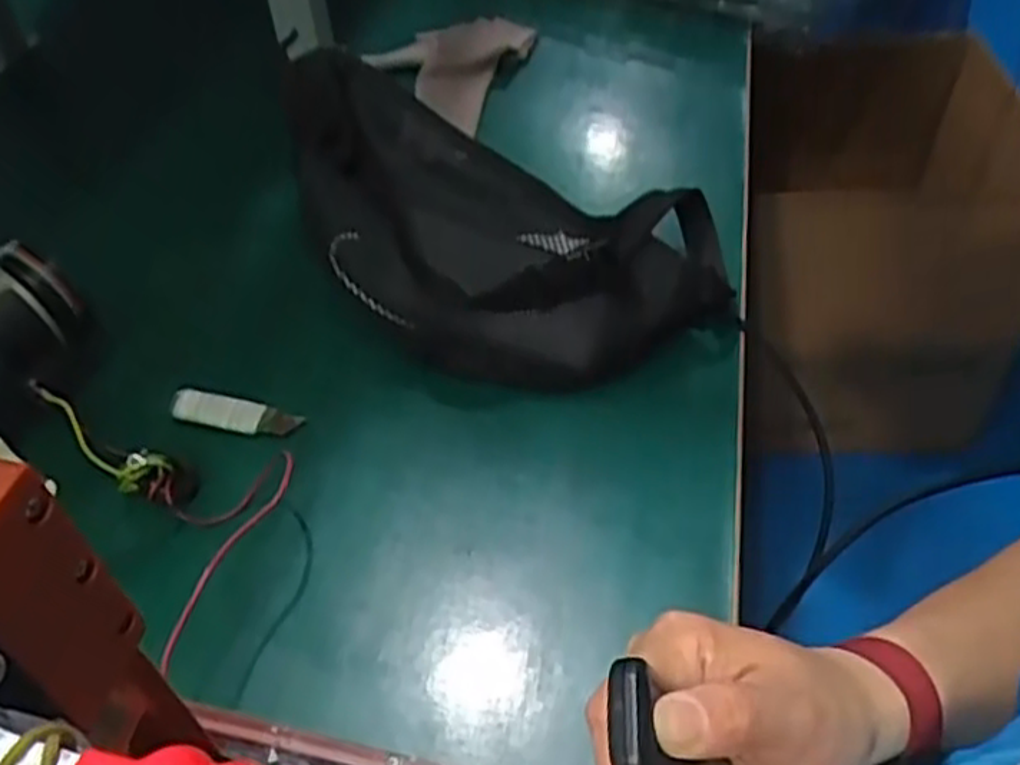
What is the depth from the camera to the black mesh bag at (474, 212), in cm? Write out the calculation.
Edges: (290, 127), (732, 303)
Actual size across the view ≈ 31.2 cm
Apparent size = √((732 − 290)² + (303 − 127)²) = 476 px
Focal length ≈ 920 px
Depth = focal length × actual size / apparent size = 920 × 31.2 / 476 = 60.3 cm
